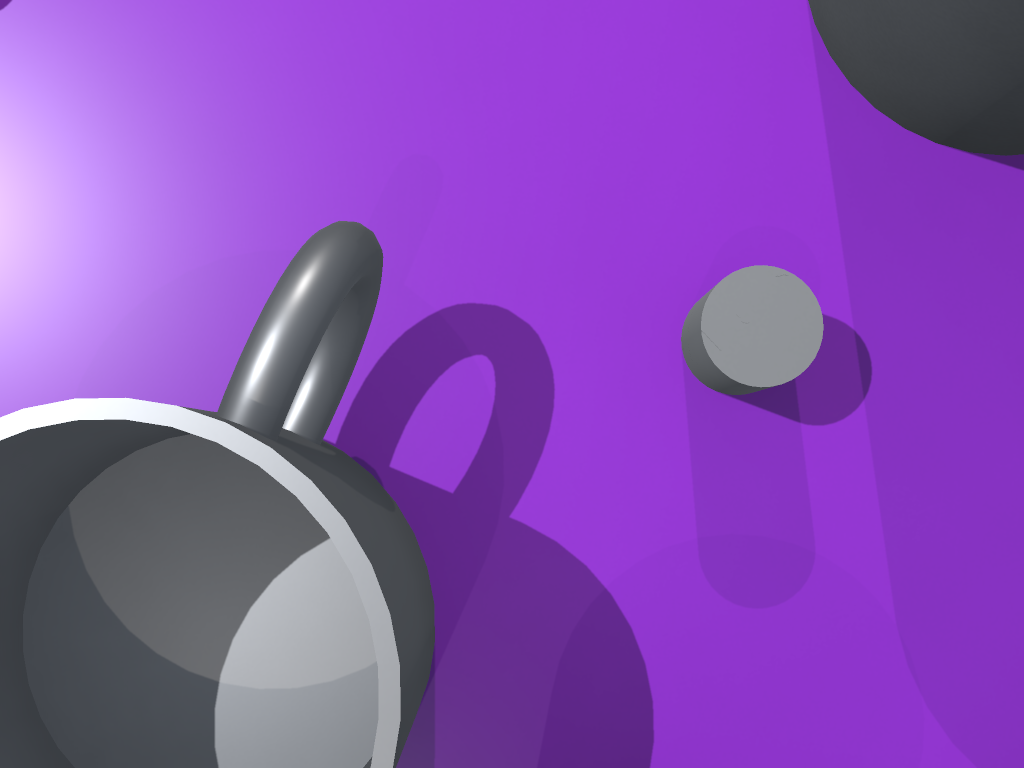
Need depth of the cap near column 752, row 331 from the camera. Tell me briefly. -> The depth is 23.5 centimeters.
Depth to the mug near column 215, row 561, please. Tell me briefly. -> Roughly 25.7 centimeters.
Check whether the distance from the camera to the point at column 71, row 303 exceeds 14 centimeters. (yes/no) -> yes
What's the distance to the point at column 865, row 168 from the camera position? Tell me briefly. -> Looks like 26.5 centimeters.
the depth at the point at column 72, row 687? Tell me briefly. -> The camera is 25.6 centimeters from the point at column 72, row 687.
Could you estimate how far the point at column 51, row 575 is from the camera? Tell me briefly. -> Approximately 25.7 centimeters.
camera to the point at column 629, row 45 distance pls
Tell me briefly. -> The depth is 26.7 centimeters.
How far does the camera sit from the point at column 658, row 336? Tell me briefly. -> Estimated at 26.3 centimeters.
